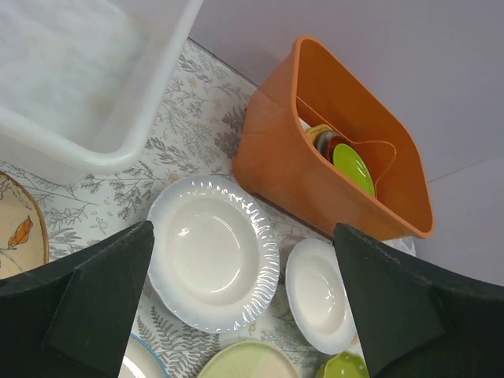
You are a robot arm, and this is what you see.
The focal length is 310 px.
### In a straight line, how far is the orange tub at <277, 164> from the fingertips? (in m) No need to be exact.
0.31 meters, roughly.

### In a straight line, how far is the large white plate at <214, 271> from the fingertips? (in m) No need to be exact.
0.29 meters, roughly.

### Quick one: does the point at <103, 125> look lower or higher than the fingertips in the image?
In the image, the point at <103, 125> appears higher than the fingertips.

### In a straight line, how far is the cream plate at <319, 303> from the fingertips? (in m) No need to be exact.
0.43 meters, roughly.

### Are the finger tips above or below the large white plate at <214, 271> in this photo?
The finger tips appear above the large white plate at <214, 271> in the photo.

